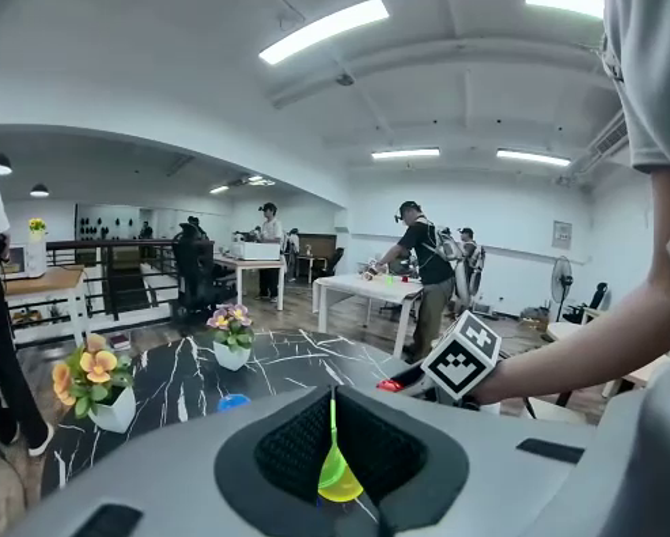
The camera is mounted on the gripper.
1. So how far away from us is the spot at [294, 297] in this picture, in metres? Digits only.
3.75
2. How much distance separates the camera from the spot at [367, 186], in metres? Digits only.
4.82
3. Between the spot at [382, 239] and the spot at [341, 203], how far is it, in metres? Digits only.
1.30
4. Which is farther from the spot the photo was taken from, the spot at [341, 203] or the spot at [407, 125]?
spot at [341, 203]
5. Can you measure the spot at [367, 186] to the spot at [294, 297], in metres? Digits only.
3.13
